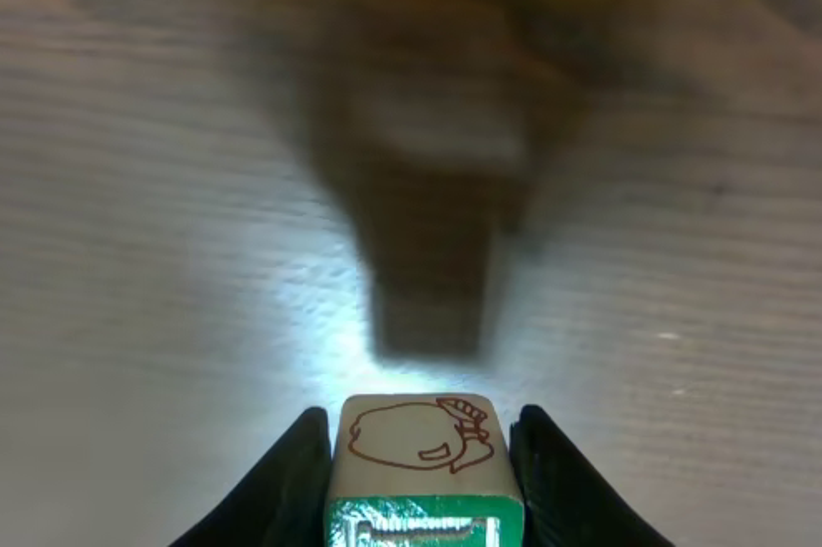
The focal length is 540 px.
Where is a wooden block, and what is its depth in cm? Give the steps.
Position in the image: (421, 491)
Opposite edges: (333, 470), (511, 470)
Size in pixels = 511 - 333 = 178 px
Actual size: about 2.6 cm
Distance from the camera = focal length * actual size / size in pixels = 540 * 2.6 / 178 = 7.9 cm
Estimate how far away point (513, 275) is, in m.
0.119
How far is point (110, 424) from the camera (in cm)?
14.2
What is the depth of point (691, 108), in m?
0.103
